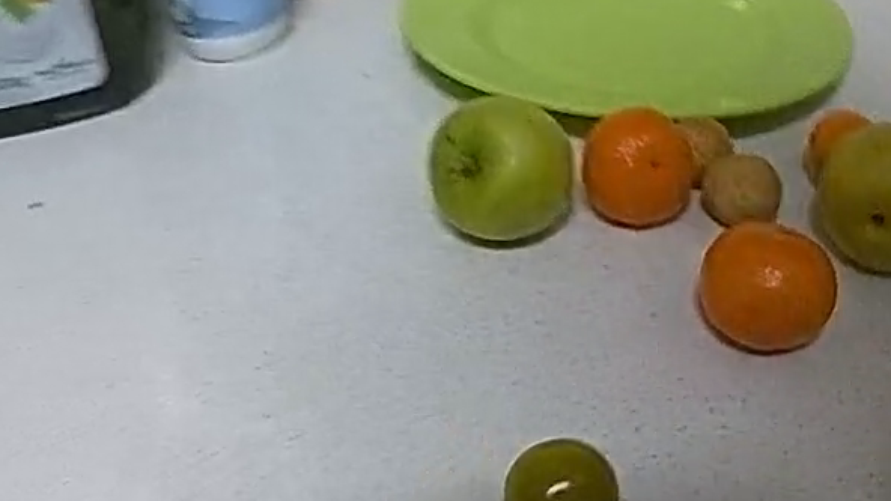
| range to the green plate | 444 mm. |
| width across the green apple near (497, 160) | 48 mm. |
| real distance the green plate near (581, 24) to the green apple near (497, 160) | 184 mm. |
